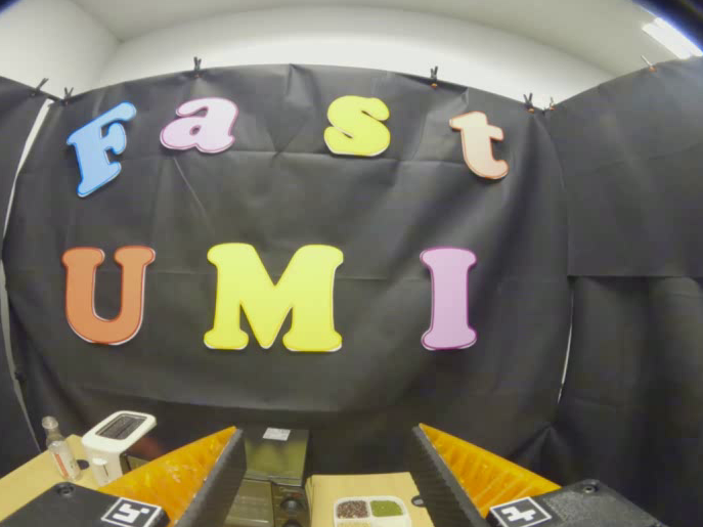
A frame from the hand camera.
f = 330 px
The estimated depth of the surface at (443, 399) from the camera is 0.792 meters.
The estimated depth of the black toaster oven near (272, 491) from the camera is 0.381 meters.
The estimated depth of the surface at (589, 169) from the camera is 0.856 meters.
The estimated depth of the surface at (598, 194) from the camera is 0.836 meters.
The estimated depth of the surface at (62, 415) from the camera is 0.590 meters.
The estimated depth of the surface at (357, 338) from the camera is 0.798 meters.
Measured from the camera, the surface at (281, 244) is 0.824 meters away.
